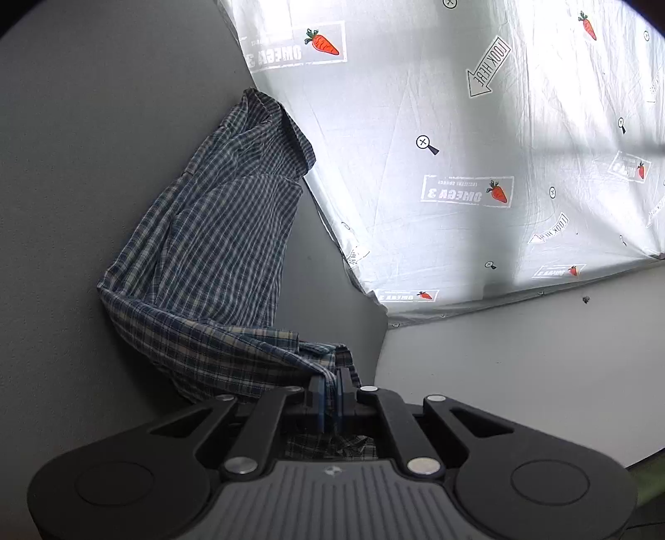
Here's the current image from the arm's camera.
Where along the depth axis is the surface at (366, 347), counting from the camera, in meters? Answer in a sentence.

The range from the camera to the surface at (366, 347) is 0.989 meters.

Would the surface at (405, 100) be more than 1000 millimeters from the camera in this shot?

no

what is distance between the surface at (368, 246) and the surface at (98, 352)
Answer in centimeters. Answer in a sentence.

The actual distance between the surface at (368, 246) and the surface at (98, 352) is close to 74.4 centimeters.

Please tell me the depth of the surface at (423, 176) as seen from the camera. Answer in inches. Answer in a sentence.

Measured from the camera, the surface at (423, 176) is 23.9 inches away.

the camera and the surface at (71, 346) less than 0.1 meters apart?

no

